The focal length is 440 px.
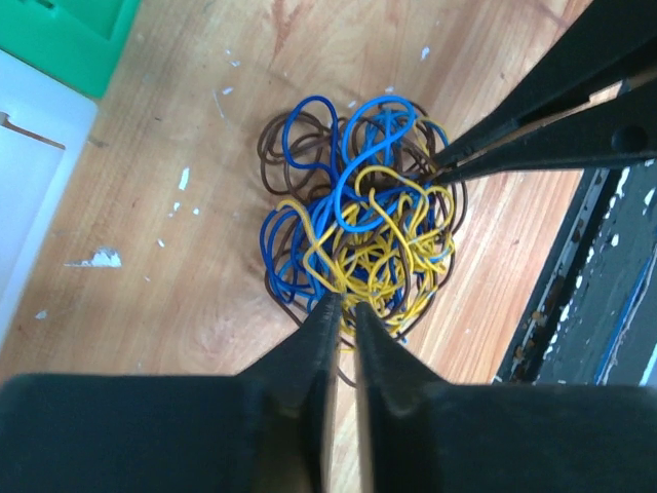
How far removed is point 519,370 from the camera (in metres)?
0.297

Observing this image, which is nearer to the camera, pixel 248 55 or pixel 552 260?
pixel 248 55

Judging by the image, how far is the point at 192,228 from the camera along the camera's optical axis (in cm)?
17.9

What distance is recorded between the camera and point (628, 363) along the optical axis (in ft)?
1.062

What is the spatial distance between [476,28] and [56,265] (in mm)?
215

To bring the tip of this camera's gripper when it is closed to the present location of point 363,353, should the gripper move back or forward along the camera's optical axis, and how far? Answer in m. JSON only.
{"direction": "back", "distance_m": 0.054}

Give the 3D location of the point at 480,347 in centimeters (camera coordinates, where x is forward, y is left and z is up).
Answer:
(25.9, -9.1, -6.0)

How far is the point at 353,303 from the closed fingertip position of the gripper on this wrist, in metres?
0.025

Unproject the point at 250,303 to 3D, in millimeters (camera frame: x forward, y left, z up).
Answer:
(195, 34, -25)

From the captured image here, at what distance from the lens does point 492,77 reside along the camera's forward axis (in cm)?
22.8

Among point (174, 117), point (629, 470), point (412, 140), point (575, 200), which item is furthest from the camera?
point (575, 200)

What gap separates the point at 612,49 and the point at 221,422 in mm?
126

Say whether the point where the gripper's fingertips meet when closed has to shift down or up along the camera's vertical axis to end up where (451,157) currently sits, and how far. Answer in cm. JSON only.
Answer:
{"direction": "up", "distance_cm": 5.3}

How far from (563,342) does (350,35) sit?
23.9cm

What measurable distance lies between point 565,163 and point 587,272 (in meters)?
0.192

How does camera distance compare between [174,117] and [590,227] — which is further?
[590,227]

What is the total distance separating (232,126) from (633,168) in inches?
10.68

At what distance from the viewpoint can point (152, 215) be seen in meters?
0.172

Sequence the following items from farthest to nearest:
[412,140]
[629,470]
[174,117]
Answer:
1. [412,140]
2. [174,117]
3. [629,470]

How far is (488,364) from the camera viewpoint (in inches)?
10.41

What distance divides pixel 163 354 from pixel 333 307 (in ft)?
0.296

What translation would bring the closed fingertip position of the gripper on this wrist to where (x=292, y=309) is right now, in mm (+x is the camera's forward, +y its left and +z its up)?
(54, 22, -9)

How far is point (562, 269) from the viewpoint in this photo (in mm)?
289

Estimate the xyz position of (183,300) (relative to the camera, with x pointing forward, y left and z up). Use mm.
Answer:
(183, 59, -22)

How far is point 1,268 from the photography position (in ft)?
0.408

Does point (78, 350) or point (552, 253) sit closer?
point (78, 350)

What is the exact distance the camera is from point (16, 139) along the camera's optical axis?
11.6 cm
